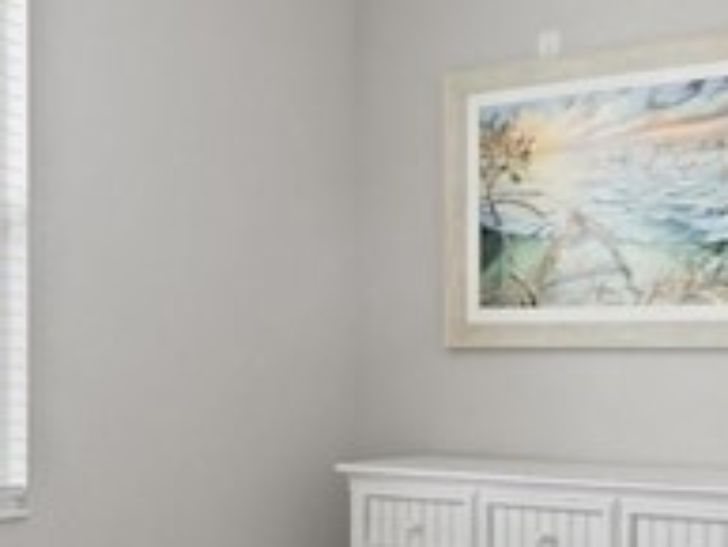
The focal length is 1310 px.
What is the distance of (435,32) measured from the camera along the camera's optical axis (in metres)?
4.33

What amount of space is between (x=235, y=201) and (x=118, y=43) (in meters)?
0.58

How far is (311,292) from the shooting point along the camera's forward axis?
430 centimetres

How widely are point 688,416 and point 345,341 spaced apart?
4.14 feet

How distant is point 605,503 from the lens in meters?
3.29

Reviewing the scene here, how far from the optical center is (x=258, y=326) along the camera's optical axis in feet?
13.4

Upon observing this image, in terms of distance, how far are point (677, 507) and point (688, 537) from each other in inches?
3.1

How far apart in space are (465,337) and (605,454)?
0.61 metres

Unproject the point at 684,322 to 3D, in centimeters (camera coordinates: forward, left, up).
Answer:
(365, -92, -14)

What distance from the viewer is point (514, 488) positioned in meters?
3.48

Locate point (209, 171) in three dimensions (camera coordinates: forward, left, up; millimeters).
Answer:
(3960, 434, 291)

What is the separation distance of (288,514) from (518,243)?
3.67 ft

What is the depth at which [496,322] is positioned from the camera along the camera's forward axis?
13.4ft

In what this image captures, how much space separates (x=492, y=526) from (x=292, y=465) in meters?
0.88

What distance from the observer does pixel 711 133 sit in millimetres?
3632

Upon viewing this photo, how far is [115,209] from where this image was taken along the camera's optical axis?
3699 millimetres

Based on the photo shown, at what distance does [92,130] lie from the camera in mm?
3655

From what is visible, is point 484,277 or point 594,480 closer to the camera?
point 594,480

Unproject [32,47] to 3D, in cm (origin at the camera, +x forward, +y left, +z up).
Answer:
(352, 82, 56)

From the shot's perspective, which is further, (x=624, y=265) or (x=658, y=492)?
(x=624, y=265)

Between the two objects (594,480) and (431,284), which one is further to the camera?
(431,284)
